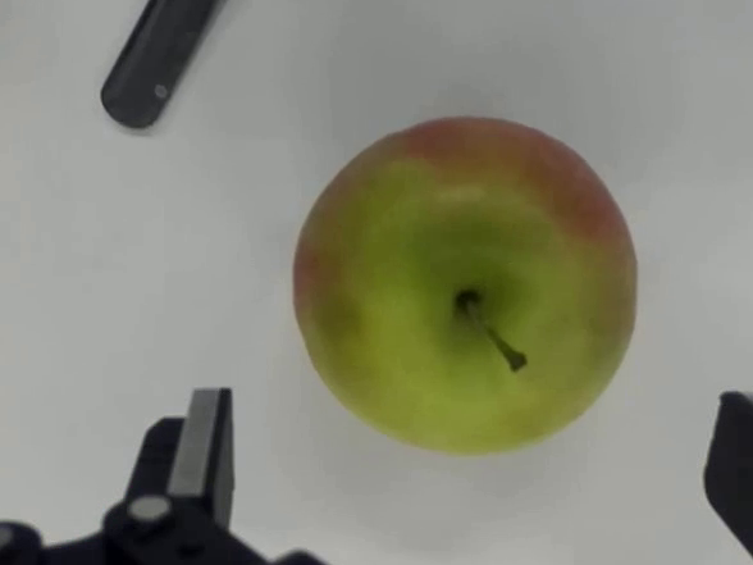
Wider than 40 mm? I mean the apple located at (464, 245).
Yes
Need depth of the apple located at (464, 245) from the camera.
6.1 in
